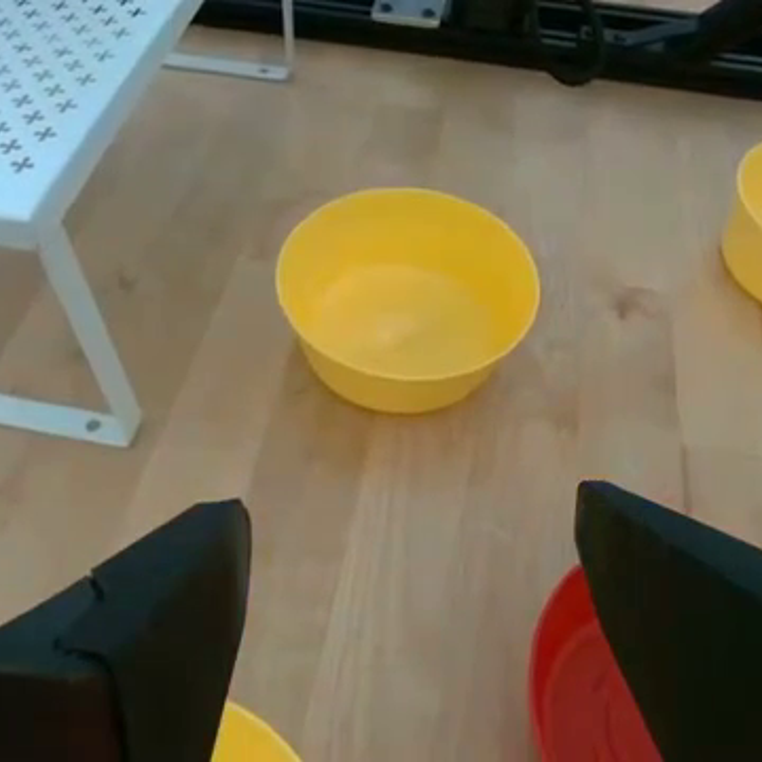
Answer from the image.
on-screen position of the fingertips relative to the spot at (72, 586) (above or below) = above
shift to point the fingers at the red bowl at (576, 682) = right: 7.5 cm, then down: 13.1 cm
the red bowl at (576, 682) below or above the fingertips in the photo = below
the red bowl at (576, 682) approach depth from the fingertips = 10.2 cm
